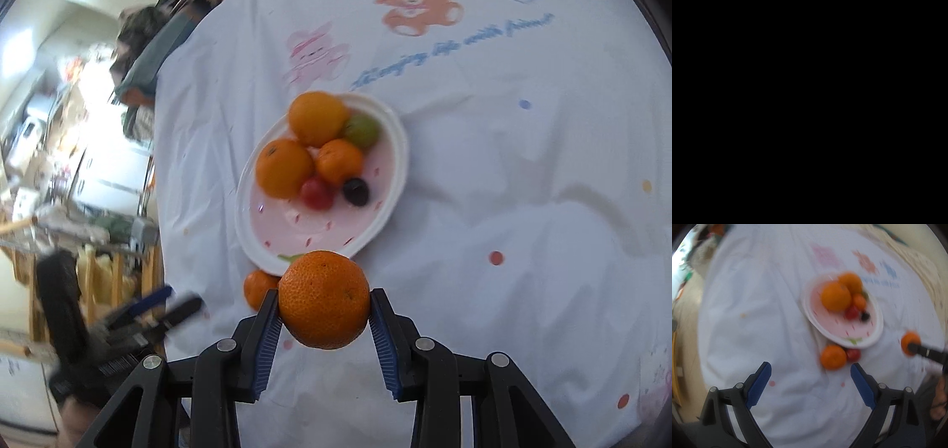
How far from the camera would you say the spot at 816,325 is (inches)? It's about 7.0 inches away.
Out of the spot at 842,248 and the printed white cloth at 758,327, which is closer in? The printed white cloth at 758,327 is closer.
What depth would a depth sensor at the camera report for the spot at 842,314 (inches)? Depth: 8.9 inches.
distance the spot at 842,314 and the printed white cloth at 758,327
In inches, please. Roughly 6.8 inches.
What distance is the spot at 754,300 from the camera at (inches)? 6.9 inches, roughly.
